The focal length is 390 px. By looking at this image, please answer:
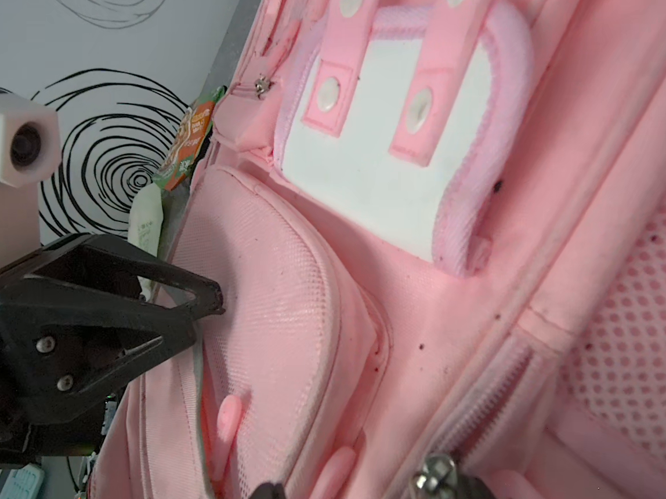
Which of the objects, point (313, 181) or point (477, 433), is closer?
point (477, 433)

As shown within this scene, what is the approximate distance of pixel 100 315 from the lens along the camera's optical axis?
0.185 meters

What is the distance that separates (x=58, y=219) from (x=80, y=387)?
0.578 m

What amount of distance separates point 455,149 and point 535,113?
2.0 centimetres

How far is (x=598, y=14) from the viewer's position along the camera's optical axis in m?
0.085

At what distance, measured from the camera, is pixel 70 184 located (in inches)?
26.13

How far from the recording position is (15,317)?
17.8 cm

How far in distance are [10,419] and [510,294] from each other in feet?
0.751

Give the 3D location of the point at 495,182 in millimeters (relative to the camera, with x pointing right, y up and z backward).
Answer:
(39, 15, -91)

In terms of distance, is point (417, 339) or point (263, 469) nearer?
point (417, 339)

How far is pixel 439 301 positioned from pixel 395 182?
3.6 centimetres

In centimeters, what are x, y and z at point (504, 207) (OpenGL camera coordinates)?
(4.3, 1.0, -9.5)

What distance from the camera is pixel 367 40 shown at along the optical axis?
142mm

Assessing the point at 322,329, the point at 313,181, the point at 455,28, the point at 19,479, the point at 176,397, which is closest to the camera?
the point at 455,28

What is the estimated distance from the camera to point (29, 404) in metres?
0.193

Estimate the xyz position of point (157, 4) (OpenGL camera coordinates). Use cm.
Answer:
(-26.6, 35.2, -65.3)

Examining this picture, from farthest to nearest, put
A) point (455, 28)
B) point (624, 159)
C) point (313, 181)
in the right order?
point (313, 181) > point (455, 28) > point (624, 159)

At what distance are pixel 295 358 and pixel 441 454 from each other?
0.211 ft

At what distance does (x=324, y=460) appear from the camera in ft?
0.416

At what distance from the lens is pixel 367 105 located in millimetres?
137

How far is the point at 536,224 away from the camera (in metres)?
0.085

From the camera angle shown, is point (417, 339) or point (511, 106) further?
point (417, 339)

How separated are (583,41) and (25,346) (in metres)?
0.232
